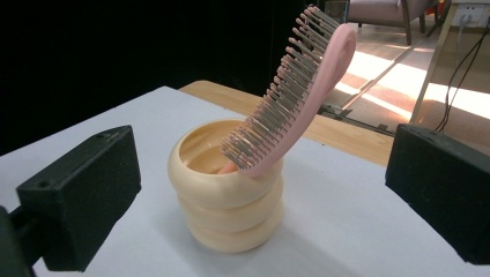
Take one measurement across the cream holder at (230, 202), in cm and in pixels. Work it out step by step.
Actual size ≈ 12.6 cm
Edges: (207, 124), (256, 246)
Size in pixels = √((256 − 207)² + (246 − 124)²) = 131 px
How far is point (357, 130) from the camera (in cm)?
41.1
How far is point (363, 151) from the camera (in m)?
0.363
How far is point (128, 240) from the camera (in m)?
0.263
